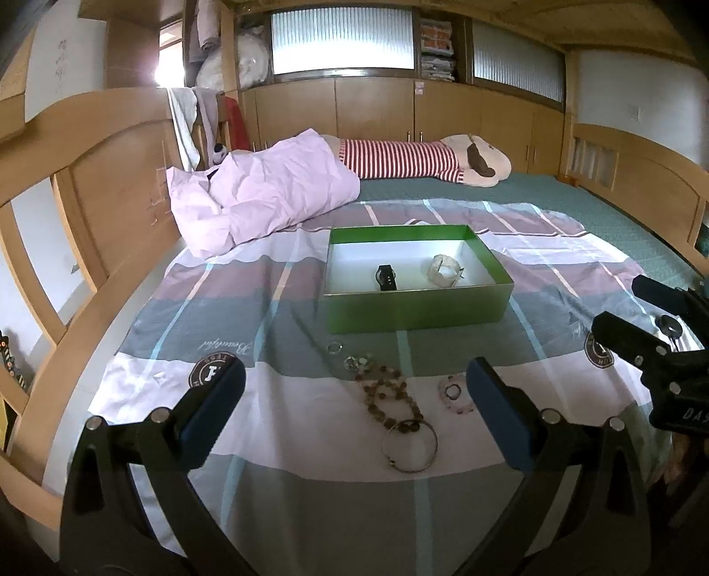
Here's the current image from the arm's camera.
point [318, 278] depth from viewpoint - 49.5 cm
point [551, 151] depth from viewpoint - 123.7 cm
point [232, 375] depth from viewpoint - 9.2 cm
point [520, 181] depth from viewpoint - 109.6 cm
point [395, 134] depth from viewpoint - 118.7 cm
